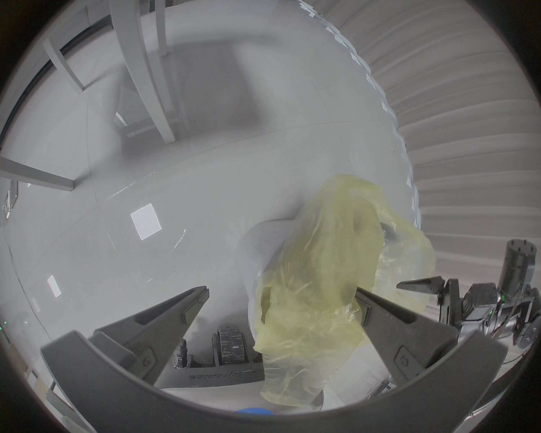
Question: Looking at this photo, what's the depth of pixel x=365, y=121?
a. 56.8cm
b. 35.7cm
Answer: a

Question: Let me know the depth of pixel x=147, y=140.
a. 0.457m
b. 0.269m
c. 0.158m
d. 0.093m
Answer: b

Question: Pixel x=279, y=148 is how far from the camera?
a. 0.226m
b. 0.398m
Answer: b

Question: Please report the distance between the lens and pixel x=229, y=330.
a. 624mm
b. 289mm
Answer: b

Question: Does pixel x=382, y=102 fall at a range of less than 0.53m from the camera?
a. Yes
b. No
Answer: b

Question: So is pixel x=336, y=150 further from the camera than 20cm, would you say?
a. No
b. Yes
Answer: b

